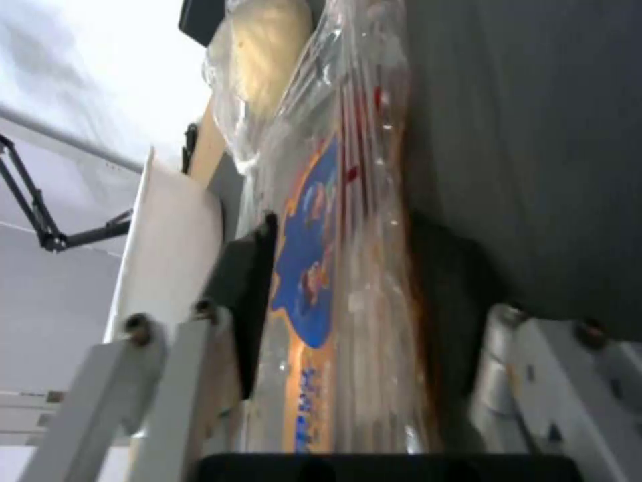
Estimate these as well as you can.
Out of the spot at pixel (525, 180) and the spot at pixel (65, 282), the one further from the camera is the spot at pixel (65, 282).
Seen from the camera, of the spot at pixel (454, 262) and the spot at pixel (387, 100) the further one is the spot at pixel (387, 100).
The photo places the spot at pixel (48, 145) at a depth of 796 millimetres.
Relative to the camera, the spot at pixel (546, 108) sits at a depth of 104 millimetres.
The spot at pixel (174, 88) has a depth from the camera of 716 millimetres.
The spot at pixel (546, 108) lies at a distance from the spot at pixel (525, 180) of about 18 millimetres.
